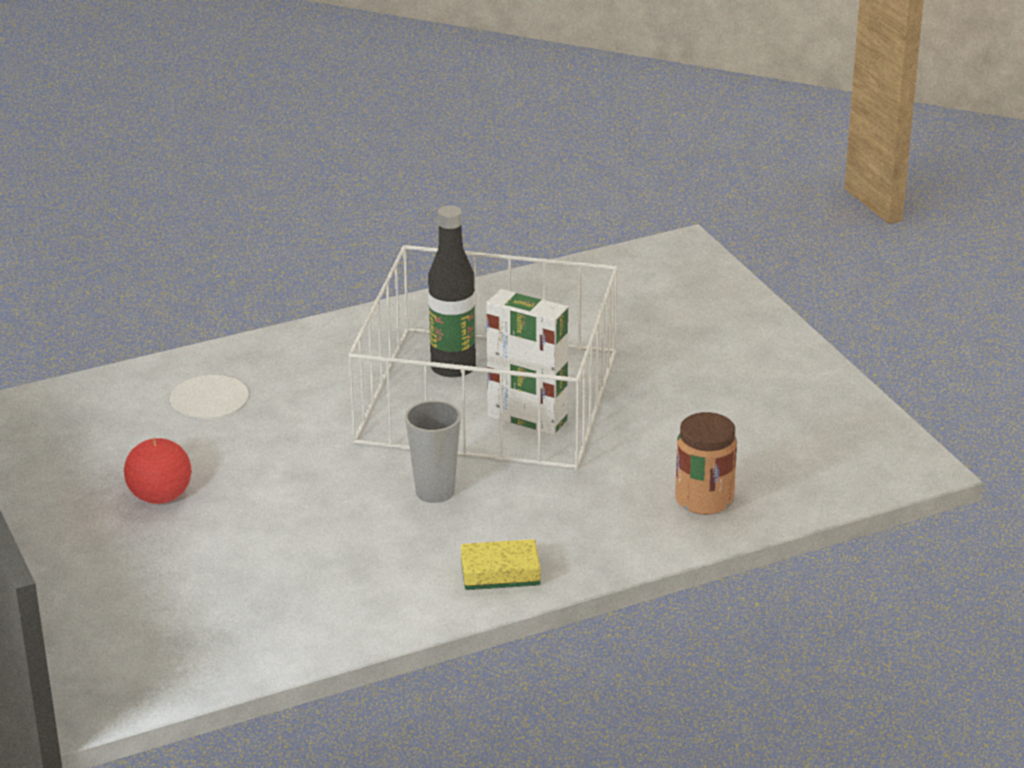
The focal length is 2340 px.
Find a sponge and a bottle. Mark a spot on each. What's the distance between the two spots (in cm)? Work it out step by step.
Sponge: at (500, 564), depth ≈ 267.5 cm
Bottle: at (451, 299), depth ≈ 299.4 cm
Offset across the image ≈ 32.1 cm
Depth offset = 299.4 - 267.5 = 31.9 cm
Distance = √(offset across the image² + depth offset²) = √(32.1² + 31.9²) = 45.3 cm
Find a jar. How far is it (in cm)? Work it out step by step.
Pixel: (706, 463)
Opposite edges: (704, 514), (708, 412)
Size in the image = √((708 - 704)² + (514 - 412)²) = 102 px
Physical size ≈ 12.2 cm
Distance from the camera = focal length × physical size / size in the image = 2340 × 12.2 / 102 = 279.9 cm
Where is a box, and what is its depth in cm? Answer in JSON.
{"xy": [527, 350], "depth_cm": 289.5}
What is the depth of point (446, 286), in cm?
298.4
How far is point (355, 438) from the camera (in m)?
2.926
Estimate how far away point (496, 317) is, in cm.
289.2
